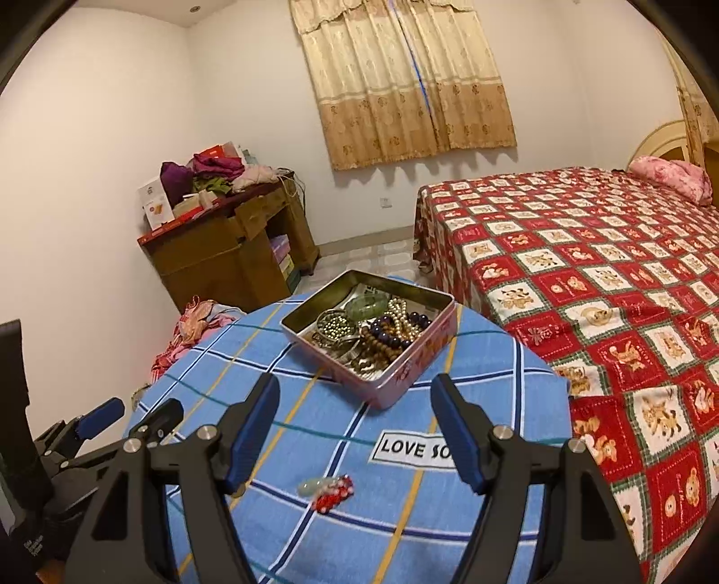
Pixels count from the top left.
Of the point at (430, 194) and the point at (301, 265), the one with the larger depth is the point at (301, 265).
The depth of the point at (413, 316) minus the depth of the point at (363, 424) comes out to 3.8 inches.
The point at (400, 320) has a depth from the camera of 13.7 inches.
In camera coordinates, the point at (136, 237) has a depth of 43.5 inches.
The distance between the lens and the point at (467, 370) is 10.6 inches.
